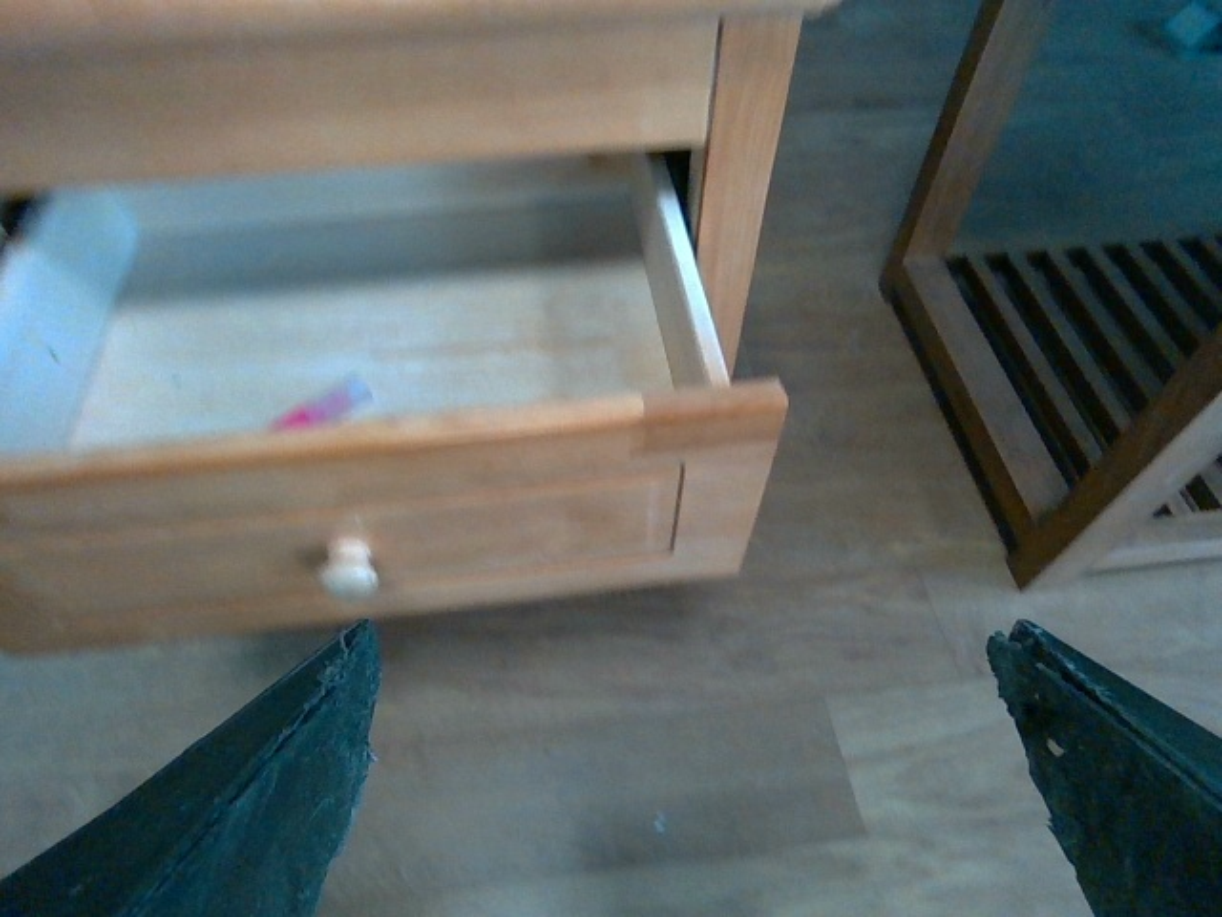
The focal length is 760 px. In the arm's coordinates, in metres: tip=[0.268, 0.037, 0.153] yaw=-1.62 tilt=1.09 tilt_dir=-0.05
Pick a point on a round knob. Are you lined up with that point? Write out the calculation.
Round knob: pixel (350, 577)
Where the gripper would land if lowered straight down: (617, 888)
Error right in the picture ≈ -0.123 m
Error up in the picture ≈ 0.103 m
Picture right, in the arm's axes = (cos(yaw), sin(yaw)) = (cos(-1.62), sin(-1.62)) = (-0.049, -0.999)
Picture up, in the arm's axes = (-sin(yaw), cos(yaw)) = (0.999, -0.049)
Move = error right · picture right + error up · picture up = -0.123 · (-0.049, -0.999) + 0.103 · (0.999, -0.049) = (0.109, 0.118) m
Target = tip + move = (0.268, 0.037) + (0.109, 0.118) = (0.377, 0.155) m
Length of the move = √(0.109² + 0.118²) = 0.161 m
Lined up (within 0.02 m)? 0.161 ≥ 0.02, so no
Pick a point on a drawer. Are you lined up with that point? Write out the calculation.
Drawer: pixel (554, 440)
Where the gripper would land if lowered straight down: (617, 888)
Error right in the picture ≈ -0.031 m
Error up in the picture ≈ 0.135 m
Picture right, in the arm's axes = (cos(yaw), sin(yaw)) = (cos(-1.62), sin(-1.62)) = (-0.049, -0.999)
Picture up, in the arm's axes = (-sin(yaw), cos(yaw)) = (0.999, -0.049)
Move = error right · picture right + error up · picture up = -0.031 · (-0.049, -0.999) + 0.135 · (0.999, -0.049) = (0.136, 0.024) m
Target = tip + move = (0.268, 0.037) + (0.136, 0.024) = (0.404, 0.061) m
Length of the move = √(0.136² + 0.024²) = 0.138 m
Lined up (within 0.02 m)? 0.138 ≥ 0.02, so no
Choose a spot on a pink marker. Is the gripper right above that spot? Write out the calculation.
Pink marker: pixel (337, 402)
Where the gripper would land if lowered straight down: (617, 888)
Error right in the picture ≈ -0.150 m
Error up in the picture ≈ 0.202 m
Picture right, in the arm's axes = (cos(yaw), sin(yaw)) = (cos(-1.62), sin(-1.62)) = (-0.049, -0.999)
Picture up, in the arm's axes = (-sin(yaw), cos(yaw)) = (0.999, -0.049)
Move = error right · picture right + error up · picture up = -0.150 · (-0.049, -0.999) + 0.202 · (0.999, -0.049) = (0.209, 0.140) m
Target = tip + move = (0.268, 0.037) + (0.209, 0.140) = (0.477, 0.177) m
Length of the move = √(0.209² + 0.140²) = 0.252 m
Lined up (within 0.02 m)? 0.252 ≥ 0.02, so no
